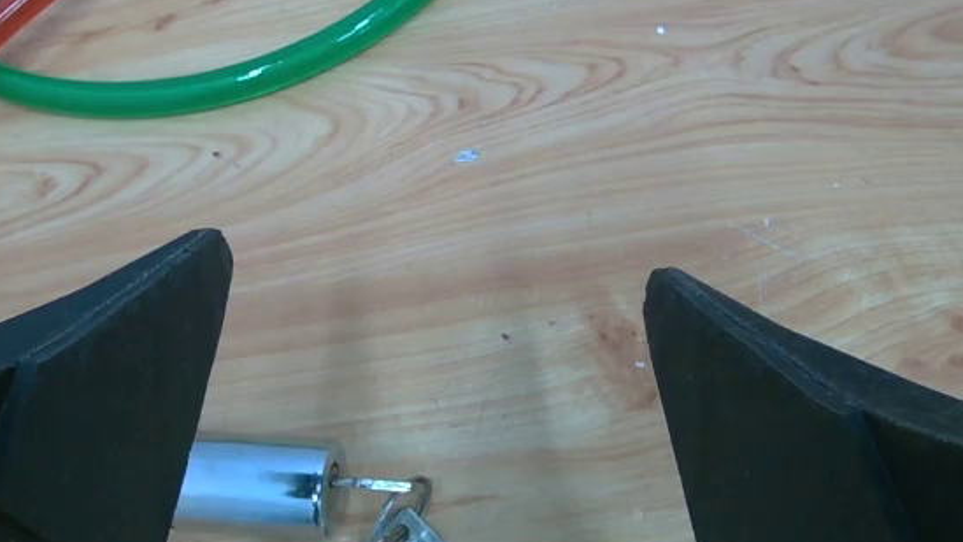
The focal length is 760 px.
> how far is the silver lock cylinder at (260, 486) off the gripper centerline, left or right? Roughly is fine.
left by 40 mm
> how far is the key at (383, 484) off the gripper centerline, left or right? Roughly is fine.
left by 11 mm
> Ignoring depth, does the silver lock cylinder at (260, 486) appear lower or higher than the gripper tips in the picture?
lower
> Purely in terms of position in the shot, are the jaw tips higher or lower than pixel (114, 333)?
higher
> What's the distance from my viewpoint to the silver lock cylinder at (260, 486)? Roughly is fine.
186 mm
